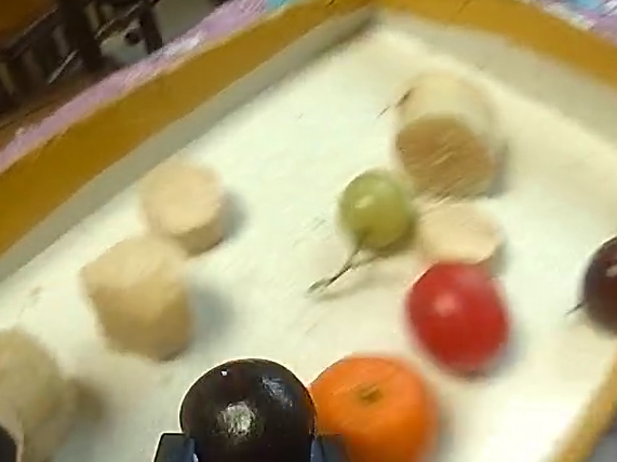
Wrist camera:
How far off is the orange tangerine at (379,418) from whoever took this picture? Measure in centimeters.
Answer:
15.6 centimeters.
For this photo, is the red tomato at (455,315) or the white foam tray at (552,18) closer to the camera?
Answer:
The red tomato.
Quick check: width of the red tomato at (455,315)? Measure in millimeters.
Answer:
32 millimeters.
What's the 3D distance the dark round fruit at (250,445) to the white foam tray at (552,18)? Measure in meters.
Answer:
0.201 meters.
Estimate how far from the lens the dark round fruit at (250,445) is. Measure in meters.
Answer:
0.116 meters.
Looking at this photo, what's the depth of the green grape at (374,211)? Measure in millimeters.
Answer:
209 millimeters.
